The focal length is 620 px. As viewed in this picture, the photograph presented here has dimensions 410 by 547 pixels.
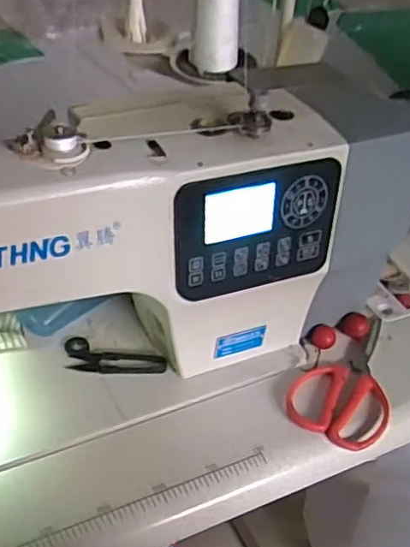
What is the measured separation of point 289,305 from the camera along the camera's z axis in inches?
25.04

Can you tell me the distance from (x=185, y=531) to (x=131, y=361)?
0.194 meters

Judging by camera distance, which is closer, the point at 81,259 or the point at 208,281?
the point at 81,259

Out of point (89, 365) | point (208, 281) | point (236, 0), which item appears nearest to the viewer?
point (208, 281)

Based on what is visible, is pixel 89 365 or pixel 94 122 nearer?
pixel 94 122

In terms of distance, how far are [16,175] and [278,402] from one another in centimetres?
31.6

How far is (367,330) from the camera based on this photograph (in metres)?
0.689

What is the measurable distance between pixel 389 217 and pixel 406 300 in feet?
0.548

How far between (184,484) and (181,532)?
4.3 cm

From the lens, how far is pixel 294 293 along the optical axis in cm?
62.1

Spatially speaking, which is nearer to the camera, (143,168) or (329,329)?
(143,168)

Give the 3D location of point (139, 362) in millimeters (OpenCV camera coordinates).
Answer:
(-69, 92, 644)

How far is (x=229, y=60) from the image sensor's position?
0.939 metres

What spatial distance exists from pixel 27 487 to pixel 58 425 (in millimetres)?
76

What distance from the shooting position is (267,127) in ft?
1.737

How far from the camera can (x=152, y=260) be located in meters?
0.518

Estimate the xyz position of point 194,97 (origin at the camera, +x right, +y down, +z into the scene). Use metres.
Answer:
(-0.009, -0.147, 0.589)

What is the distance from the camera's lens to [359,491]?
0.873 m

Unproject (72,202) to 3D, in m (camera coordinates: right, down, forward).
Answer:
(-0.094, -0.047, 0.463)

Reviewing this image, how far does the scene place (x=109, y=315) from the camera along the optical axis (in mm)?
681

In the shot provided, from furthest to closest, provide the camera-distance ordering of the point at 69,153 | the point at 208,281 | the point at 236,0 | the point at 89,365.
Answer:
the point at 236,0 > the point at 89,365 > the point at 208,281 > the point at 69,153

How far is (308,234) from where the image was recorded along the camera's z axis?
22.43 inches

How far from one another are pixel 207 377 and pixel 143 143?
241 millimetres
